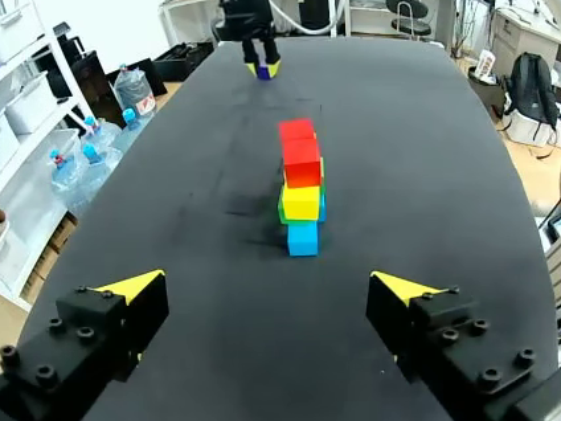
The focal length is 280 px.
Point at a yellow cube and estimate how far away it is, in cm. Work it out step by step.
Position in the image: (301, 201)
Opposite edges: (281, 203), (319, 203)
Span in pixels = 319 − 281 = 38 px
Physical span ≈ 3.4 cm
Depth = focal length × physical span ÷ span in pixels = 280 × 3.4 ÷ 38 = 25.1 cm
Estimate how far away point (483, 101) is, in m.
1.446
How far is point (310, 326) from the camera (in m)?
0.237
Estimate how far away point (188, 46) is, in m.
2.575
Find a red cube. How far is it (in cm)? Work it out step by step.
Position in the image: (301, 154)
Opposite edges: (300, 139), (303, 187)
Span in pixels = √((303 − 300)² + (187 − 139)²) = 48 px
Physical span ≈ 4.3 cm
Depth = focal length × physical span ÷ span in pixels = 280 × 4.3 ÷ 48 = 25.1 cm
